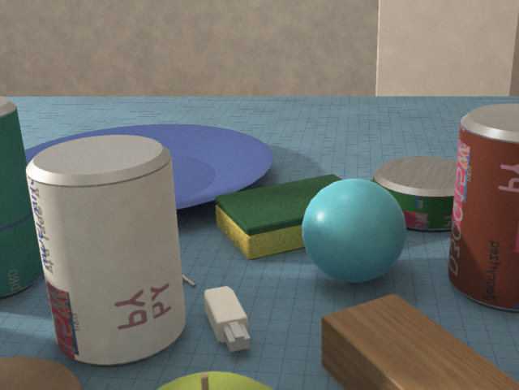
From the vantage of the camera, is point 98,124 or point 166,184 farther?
point 98,124

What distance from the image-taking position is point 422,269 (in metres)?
0.433

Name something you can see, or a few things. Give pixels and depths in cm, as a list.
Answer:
- can (109, 247): 31.5 cm

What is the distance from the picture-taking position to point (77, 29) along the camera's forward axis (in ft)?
9.989

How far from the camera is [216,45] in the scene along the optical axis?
2.907 meters

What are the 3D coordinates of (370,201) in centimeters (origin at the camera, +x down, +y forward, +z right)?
(0.4, 38.9, 6.7)

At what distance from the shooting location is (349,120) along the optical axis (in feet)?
2.572

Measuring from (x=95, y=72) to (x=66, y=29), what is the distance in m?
0.236

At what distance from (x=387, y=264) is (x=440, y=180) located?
0.122m

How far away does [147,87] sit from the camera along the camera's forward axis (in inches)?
120.71

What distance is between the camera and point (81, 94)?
3167mm

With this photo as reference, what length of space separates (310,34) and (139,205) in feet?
8.480

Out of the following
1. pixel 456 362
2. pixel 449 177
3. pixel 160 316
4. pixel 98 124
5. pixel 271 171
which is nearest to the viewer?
pixel 456 362

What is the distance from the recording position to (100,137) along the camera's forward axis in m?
0.361

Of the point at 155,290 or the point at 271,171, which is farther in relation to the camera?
the point at 271,171

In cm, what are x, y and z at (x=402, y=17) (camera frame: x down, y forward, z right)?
(-46.9, 169.9, 37.9)

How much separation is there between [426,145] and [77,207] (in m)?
0.463

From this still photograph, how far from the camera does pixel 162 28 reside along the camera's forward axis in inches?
115.71
